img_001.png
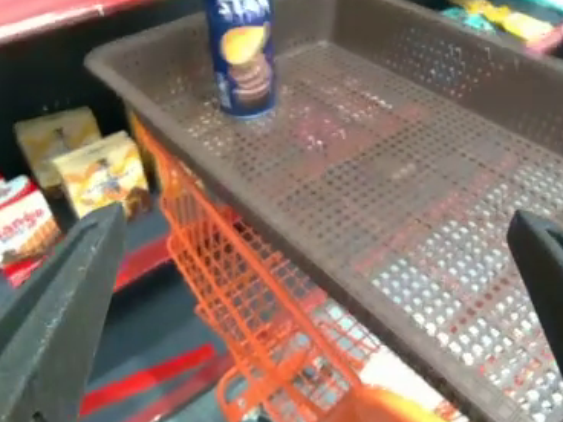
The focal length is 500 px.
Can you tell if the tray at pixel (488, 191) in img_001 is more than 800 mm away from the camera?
no
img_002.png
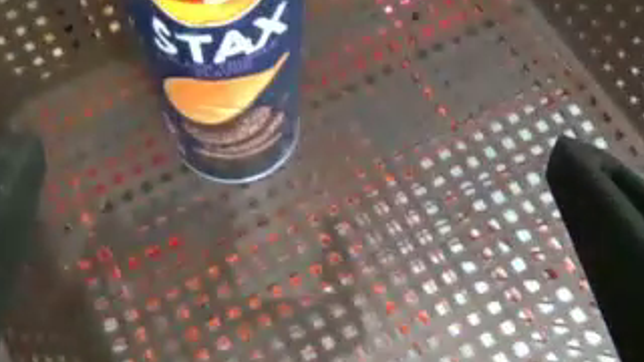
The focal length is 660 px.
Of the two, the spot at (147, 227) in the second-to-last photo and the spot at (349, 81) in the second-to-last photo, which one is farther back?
spot at (147, 227) in the second-to-last photo
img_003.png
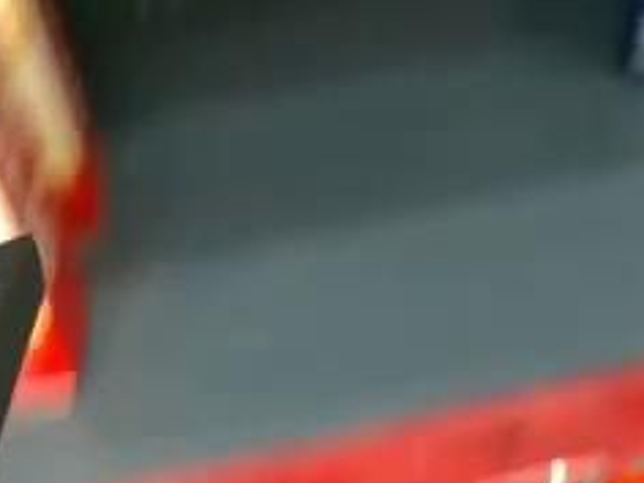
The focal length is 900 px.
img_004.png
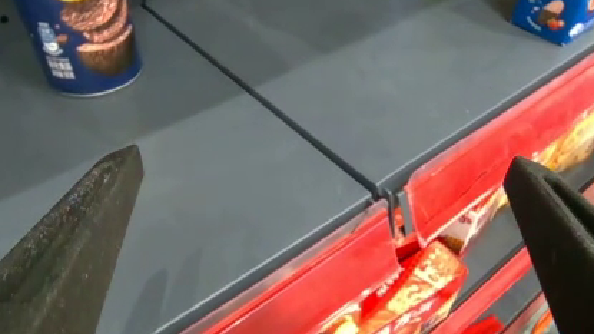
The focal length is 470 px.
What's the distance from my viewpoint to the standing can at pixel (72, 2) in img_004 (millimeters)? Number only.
255
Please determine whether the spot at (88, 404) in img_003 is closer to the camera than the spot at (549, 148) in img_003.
yes
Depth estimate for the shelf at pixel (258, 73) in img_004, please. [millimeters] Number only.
310
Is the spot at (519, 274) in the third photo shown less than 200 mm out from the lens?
no
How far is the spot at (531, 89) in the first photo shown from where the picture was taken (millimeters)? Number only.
503
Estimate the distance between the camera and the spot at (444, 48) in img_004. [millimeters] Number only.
349
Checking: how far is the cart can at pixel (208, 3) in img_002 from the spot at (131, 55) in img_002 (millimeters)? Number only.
164
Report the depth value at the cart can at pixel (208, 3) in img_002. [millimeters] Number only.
191
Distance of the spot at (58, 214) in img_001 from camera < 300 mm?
no
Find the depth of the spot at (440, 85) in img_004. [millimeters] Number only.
315
